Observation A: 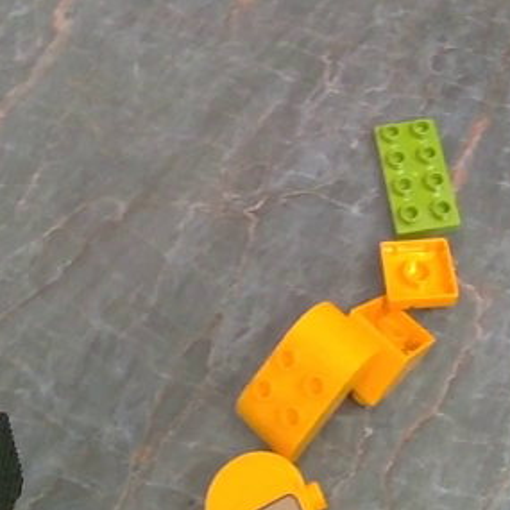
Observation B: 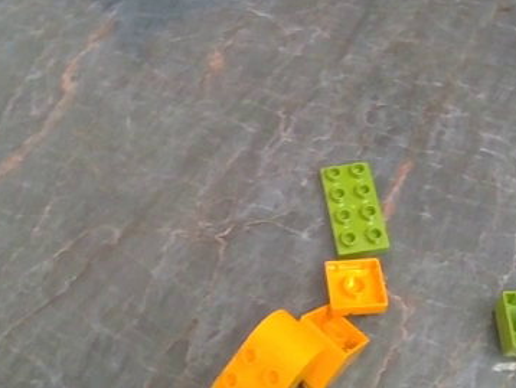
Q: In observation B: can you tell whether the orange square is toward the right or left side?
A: right
